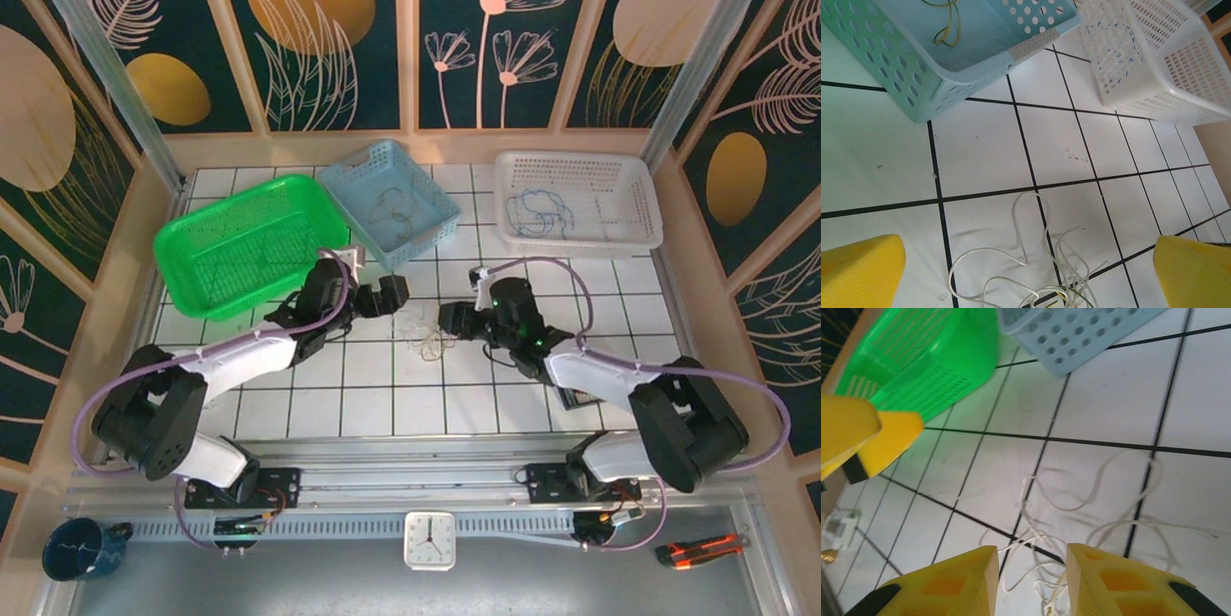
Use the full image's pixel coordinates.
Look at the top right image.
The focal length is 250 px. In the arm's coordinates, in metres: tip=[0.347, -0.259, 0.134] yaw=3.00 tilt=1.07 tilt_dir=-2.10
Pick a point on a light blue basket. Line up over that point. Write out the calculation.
Light blue basket: pixel (904, 70)
Going straight down, the gripper lands at: (932, 266)
Error right in the picture: about -0.054 m
Error up in the picture: about 0.121 m
Picture right, in the arm's axes = (cos(yaw), sin(yaw)) = (cos(3.00), sin(3.00)) = (-0.990, 0.141)
Picture up, in the arm's axes = (-sin(yaw), cos(yaw)) = (-0.141, -0.990)
Move = error right * picture right + error up * picture up = -0.054 * (-0.990, 0.141) + 0.121 * (-0.141, -0.990) = (0.036, -0.127) m
Target = tip + move = (0.347, -0.259) + (0.036, -0.127) = (0.383, -0.386) m
Distance to move = sqrt(0.036^2 + (-0.127)^2) = 0.132 m
Already lined up (within 0.02 m)? 0.132 >= 0.02, so no
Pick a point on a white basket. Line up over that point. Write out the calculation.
White basket: pixel (1154, 70)
Going straight down, the gripper lands at: (932, 266)
Error right in the picture: about 0.185 m
Error up in the picture: about 0.207 m
Picture right, in the arm's axes = (cos(yaw), sin(yaw)) = (cos(3.00), sin(3.00)) = (-0.990, 0.141)
Picture up, in the arm's axes = (-sin(yaw), cos(yaw)) = (-0.141, -0.990)
Move = error right * picture right + error up * picture up = 0.185 * (-0.990, 0.141) + 0.207 * (-0.141, -0.990) = (-0.212, -0.179) m
Target = tip + move = (0.347, -0.259) + (-0.212, -0.179) = (0.135, -0.438) m
Distance to move = sqrt((-0.212)^2 + (-0.179)^2) = 0.277 m
Already lined up (within 0.02 m)? 0.277 >= 0.02, so no
